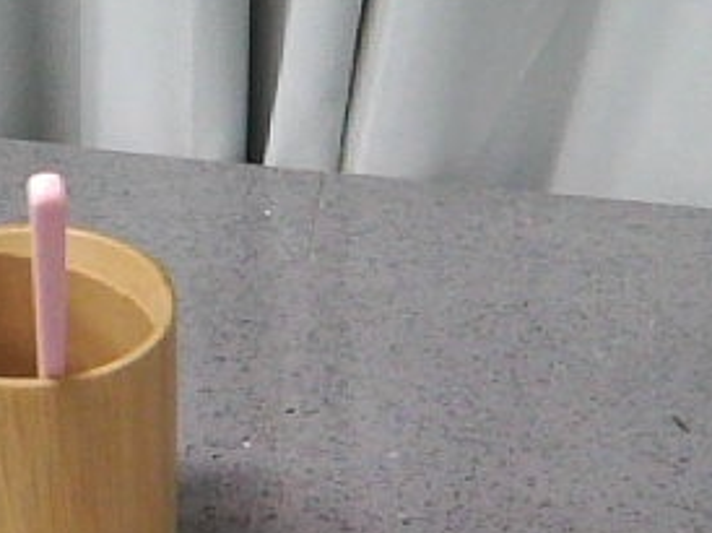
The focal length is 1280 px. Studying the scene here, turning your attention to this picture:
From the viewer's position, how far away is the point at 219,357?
21.88 inches

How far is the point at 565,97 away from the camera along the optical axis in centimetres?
72.0

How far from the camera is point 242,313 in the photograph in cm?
58.6

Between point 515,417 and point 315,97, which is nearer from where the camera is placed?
point 515,417

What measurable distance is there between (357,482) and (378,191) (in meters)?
0.233

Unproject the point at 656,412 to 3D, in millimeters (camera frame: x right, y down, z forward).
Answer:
(127, 62, 549)

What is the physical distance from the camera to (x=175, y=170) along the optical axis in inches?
27.30

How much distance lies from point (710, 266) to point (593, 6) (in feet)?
0.493

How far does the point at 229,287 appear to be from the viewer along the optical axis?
601 mm

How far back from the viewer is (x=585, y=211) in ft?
2.265

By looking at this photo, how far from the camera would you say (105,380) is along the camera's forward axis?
331 millimetres

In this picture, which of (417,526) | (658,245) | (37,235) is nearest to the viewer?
(37,235)

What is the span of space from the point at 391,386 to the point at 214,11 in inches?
9.18

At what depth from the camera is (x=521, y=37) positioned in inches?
27.10

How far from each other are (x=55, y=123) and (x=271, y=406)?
0.933 ft

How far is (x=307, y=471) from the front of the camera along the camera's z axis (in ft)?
1.630

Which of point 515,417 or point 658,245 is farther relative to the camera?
point 658,245

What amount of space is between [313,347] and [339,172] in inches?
6.66

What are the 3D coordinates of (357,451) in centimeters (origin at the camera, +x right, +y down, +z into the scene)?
(0.1, 7.4, 51.0)

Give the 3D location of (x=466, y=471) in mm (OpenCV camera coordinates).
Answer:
(44, 81, 506)

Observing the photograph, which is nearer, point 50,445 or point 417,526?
point 50,445

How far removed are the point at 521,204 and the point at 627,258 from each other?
0.221ft

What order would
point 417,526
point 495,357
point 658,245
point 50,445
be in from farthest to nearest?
1. point 658,245
2. point 495,357
3. point 417,526
4. point 50,445
